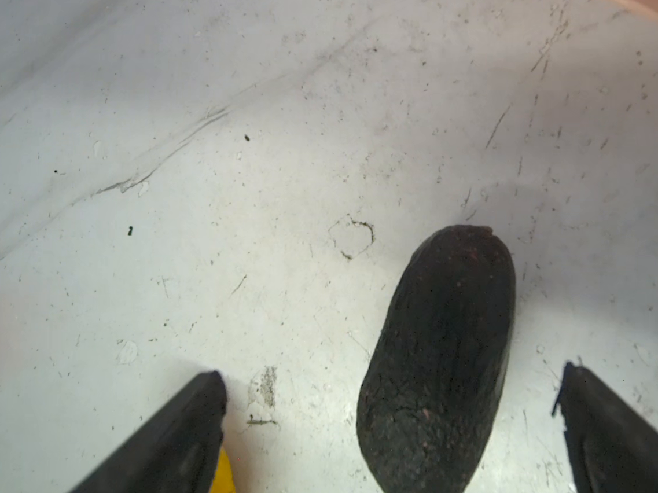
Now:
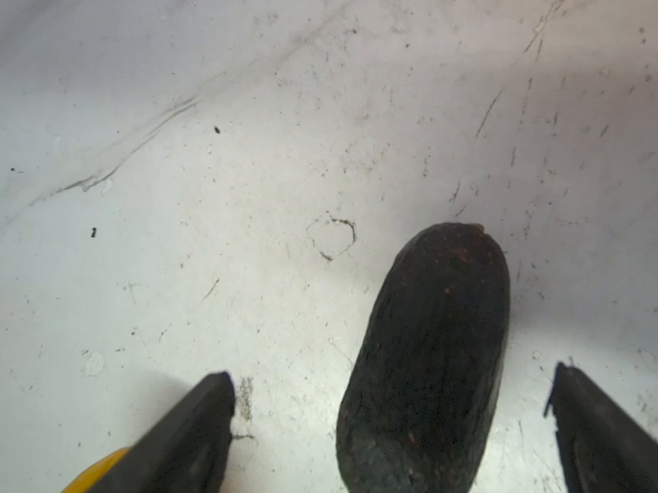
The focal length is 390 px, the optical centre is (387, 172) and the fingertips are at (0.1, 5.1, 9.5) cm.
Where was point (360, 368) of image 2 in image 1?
[379, 354]
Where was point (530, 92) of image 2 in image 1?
[536, 107]
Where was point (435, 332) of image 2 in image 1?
[447, 322]
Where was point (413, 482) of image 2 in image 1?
[427, 453]
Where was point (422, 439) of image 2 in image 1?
[435, 416]
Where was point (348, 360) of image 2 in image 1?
[366, 351]
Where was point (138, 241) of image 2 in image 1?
[171, 239]
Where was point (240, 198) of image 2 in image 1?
[267, 201]
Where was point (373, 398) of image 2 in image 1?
[391, 380]
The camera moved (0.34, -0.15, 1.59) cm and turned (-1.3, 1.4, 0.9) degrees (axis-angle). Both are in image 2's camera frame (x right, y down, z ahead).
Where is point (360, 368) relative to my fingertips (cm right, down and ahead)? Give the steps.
Same point in image 1: (379, 354)
Lens distortion: small
Corrected for the turn = (379, 354) rotated by (1.3, -1.4, -0.9) degrees = (372, 344)
Shift in y = 344 − 368 = -24 px
Pixels from centre = 344 − 172 = 172 px
Depth = (focal length × move down − pixels from centre × move ahead) ÷ shift = (390 × (-0.15) − 172 × 1.59) ÷ (-24) = (-58.5 − 273.48) ÷ (-24) = -331.98 ÷ (-24) = 13.8 cm
Right of the camera ≈ -0.9 cm
Down from the camera ≈ 6.5 cm
Offset = (right, down, depth) − fingertips = (-0.9, 6.5, 13.8) − (0.1, 5.1, 9.5) = (-1.0, 1.4, 4.3) cm
Between the fingers? no
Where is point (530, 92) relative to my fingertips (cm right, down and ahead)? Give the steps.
Same point in image 1: (536, 107)
Lens distortion: small
Corrected for the turn = (536, 107) rotated by (1.3, -1.4, -0.9) degrees = (525, 96)
Shift in x = 525 − 530 = -5 px, too small to triangulate
Depth by eye ≈ 15.9 cm
Right of the camera ≈ 5.8 cm
Down from the camera ≈ -3.0 cm
Offset = (right, down, depth) − fingertips = (5.8, -3.0, 15.9) − (0.1, 5.1, 9.5) = (5.7, -8.1, 6.4) cm
Between the fingers? no
